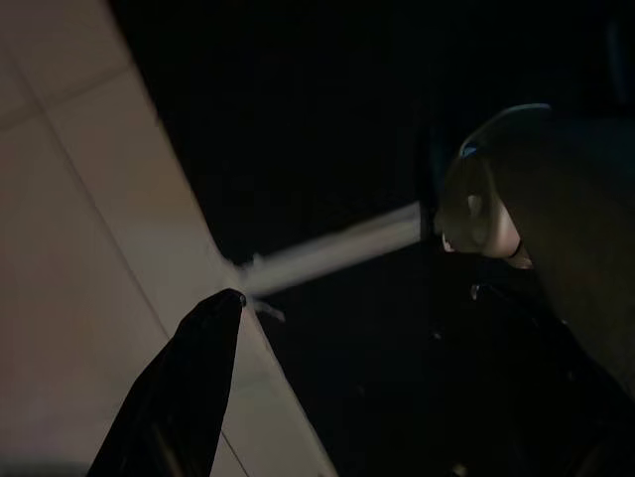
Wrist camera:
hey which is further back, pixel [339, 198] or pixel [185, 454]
Pixel [339, 198]

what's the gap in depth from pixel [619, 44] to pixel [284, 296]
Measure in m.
~0.167 metres

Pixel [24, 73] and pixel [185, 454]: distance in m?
~0.742 metres

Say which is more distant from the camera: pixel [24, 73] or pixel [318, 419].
Pixel [318, 419]

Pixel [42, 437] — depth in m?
~0.869 metres

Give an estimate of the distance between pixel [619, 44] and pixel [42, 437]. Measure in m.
~1.229 metres

